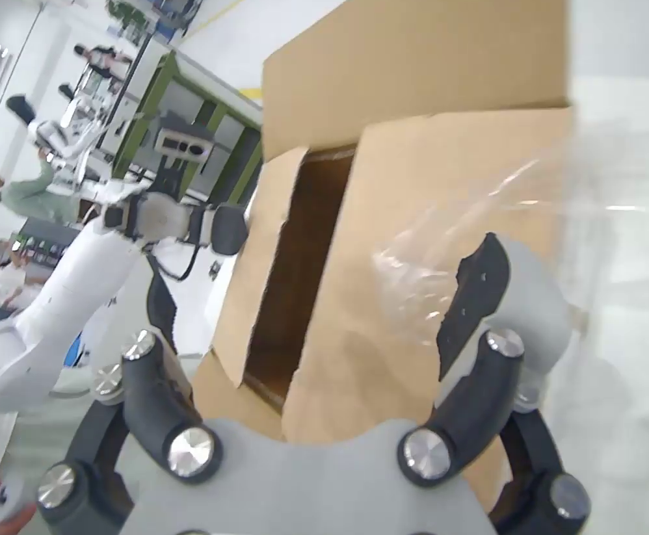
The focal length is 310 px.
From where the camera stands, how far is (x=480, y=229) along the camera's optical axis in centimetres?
16.2

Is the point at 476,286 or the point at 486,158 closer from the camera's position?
the point at 476,286

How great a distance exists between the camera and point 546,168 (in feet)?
0.463

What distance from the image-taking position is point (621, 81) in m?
0.255

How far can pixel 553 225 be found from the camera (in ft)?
0.467

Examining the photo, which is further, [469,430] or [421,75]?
[421,75]

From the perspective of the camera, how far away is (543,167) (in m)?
0.142

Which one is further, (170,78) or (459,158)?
(170,78)

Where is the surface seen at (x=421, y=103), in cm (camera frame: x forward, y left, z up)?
(18.9, -6.2, 10.5)

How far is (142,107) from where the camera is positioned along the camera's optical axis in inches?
56.13

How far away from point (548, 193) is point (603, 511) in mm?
255

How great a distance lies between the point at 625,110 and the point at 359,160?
259 mm

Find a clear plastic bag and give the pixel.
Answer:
(502, 194)

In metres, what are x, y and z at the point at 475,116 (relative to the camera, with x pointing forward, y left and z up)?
(0.164, -0.084, 0.084)

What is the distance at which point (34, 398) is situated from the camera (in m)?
0.440

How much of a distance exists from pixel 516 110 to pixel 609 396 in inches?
9.19

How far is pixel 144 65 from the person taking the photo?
1476 mm

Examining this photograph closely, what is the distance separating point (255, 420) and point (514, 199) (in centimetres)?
26.2
